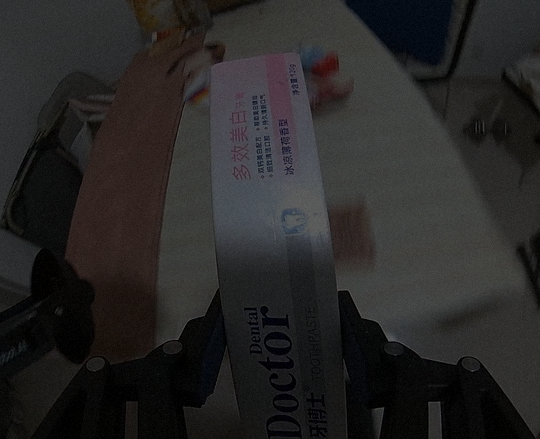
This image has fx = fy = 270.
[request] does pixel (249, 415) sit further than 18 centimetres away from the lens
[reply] No
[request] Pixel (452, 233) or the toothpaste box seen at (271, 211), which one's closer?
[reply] The toothpaste box seen at (271, 211)
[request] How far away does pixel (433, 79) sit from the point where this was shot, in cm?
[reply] 77.6 centimetres
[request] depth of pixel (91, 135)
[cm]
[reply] 89.8 centimetres
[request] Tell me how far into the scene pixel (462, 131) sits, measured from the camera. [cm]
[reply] 108.0 centimetres
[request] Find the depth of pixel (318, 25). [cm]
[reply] 50.4 centimetres
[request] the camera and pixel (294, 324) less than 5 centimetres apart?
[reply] No
